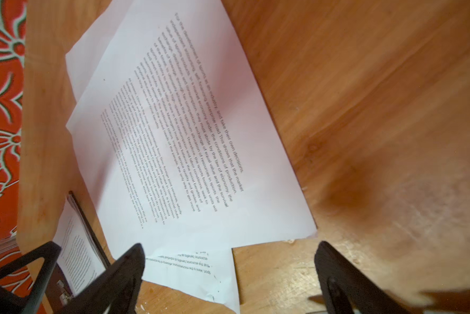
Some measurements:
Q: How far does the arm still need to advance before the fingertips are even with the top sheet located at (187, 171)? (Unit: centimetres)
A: 7.9
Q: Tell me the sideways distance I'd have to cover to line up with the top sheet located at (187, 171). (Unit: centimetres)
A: left by 3.9
